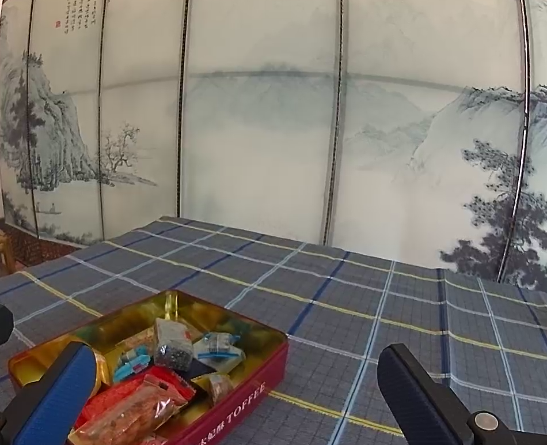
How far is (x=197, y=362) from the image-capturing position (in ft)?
1.12

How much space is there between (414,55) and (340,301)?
2.102 feet

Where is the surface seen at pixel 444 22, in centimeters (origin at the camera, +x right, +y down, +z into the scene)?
(44.4, -50.7, 72.0)

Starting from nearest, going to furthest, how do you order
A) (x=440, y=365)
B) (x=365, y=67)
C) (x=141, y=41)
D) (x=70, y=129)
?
1. (x=440, y=365)
2. (x=365, y=67)
3. (x=141, y=41)
4. (x=70, y=129)

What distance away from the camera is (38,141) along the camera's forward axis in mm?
1429

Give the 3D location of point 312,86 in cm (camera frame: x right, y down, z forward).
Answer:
(10.9, -36.2, 89.8)

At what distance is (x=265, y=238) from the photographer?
2.731 ft

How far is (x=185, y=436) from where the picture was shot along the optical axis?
0.704 ft

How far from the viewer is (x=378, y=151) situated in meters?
0.87

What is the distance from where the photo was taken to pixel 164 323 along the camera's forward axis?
356mm

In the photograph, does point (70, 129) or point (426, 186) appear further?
point (70, 129)

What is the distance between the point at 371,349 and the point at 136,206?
3.572 feet

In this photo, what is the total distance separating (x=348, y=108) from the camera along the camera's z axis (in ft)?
2.87

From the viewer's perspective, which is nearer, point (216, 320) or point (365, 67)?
point (216, 320)

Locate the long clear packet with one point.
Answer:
(129, 421)

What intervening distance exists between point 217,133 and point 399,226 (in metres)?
0.58

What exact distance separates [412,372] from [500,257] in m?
0.88

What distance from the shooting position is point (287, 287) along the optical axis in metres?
0.59
